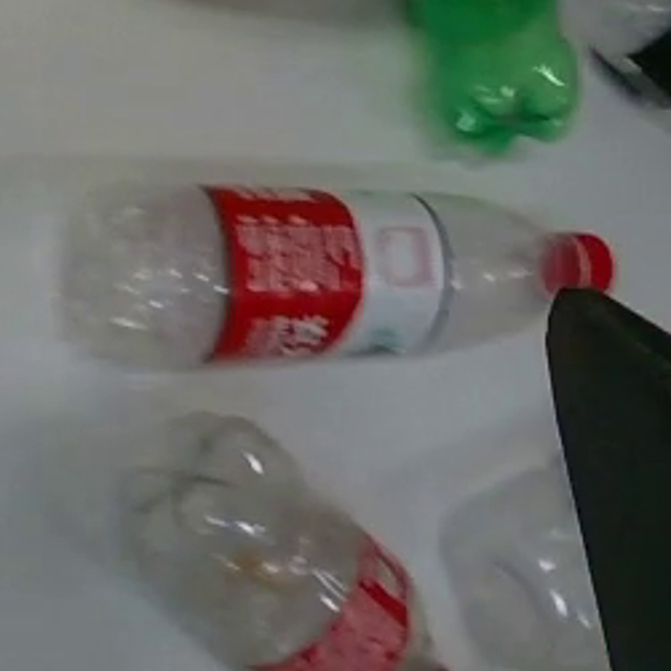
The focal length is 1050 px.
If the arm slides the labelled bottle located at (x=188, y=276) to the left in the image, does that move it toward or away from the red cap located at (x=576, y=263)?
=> Away from.
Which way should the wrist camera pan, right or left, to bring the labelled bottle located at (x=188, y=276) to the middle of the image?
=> Left.
